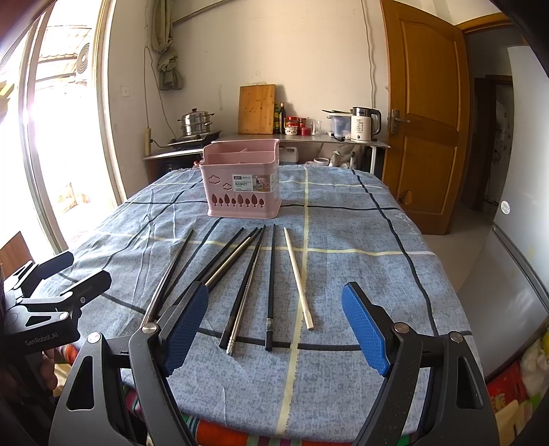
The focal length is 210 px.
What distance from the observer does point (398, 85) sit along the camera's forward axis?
39.40 inches

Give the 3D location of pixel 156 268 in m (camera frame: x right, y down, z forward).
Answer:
(-0.181, 0.058, 0.290)

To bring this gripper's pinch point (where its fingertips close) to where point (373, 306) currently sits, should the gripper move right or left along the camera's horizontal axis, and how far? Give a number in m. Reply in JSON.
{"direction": "right", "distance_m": 0.046}

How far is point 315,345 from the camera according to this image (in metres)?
0.183

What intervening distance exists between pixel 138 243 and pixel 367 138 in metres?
1.345

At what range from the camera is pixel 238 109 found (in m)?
1.607

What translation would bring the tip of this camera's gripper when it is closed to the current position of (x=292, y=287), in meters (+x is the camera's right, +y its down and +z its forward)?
(0.023, 0.034, 0.126)

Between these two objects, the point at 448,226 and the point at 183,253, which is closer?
the point at 183,253

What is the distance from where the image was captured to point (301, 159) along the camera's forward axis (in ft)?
5.602

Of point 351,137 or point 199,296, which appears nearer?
point 199,296

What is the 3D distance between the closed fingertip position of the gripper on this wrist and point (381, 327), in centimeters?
7.2

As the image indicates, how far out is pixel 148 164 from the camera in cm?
149.2

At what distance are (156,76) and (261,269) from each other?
1.986m

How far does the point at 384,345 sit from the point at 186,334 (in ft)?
0.265

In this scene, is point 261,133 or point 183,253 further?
point 261,133

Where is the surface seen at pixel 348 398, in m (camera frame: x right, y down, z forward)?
(0.064, 0.145, 0.131)

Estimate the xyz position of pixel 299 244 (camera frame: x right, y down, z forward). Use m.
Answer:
(0.041, 0.021, 0.327)

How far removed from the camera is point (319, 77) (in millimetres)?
1360

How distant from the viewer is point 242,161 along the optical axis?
1.326 ft

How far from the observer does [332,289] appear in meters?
0.246

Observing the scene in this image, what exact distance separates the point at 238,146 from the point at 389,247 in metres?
0.364

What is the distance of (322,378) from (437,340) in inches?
5.09

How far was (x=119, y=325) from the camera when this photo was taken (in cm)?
19.2

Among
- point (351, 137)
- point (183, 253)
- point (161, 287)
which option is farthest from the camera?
point (351, 137)

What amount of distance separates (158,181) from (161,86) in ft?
4.740

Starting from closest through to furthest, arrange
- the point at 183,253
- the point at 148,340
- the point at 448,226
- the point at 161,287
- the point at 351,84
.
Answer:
the point at 148,340 < the point at 161,287 < the point at 183,253 < the point at 351,84 < the point at 448,226

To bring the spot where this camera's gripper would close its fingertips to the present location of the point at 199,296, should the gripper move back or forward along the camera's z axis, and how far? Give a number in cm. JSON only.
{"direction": "back", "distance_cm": 3.0}
